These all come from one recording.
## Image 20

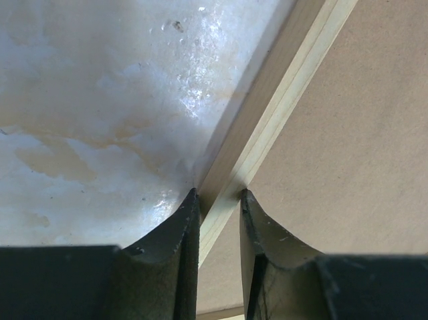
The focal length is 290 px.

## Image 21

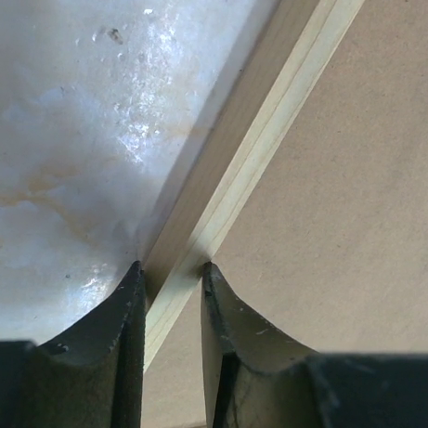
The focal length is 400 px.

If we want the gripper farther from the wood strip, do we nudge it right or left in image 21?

left

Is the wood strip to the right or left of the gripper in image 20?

right

